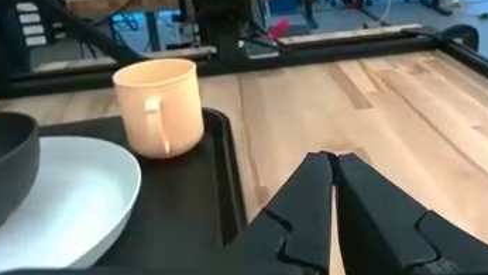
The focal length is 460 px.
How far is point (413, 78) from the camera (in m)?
0.68
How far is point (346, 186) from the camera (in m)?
0.09
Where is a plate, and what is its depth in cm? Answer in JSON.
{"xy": [57, 234], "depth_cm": 37.8}
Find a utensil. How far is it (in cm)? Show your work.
Pixel: (157, 88)
Edges: (122, 114), (200, 102)
Size in the image = sqrt((200 - 122)**2 + (114 - 102)**2) = 79 px
True size ~ 7.9 cm
Depth = focal length * true size / size in the image = 460 * 7.9 / 79 = 46.0 cm
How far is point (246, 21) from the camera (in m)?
0.75
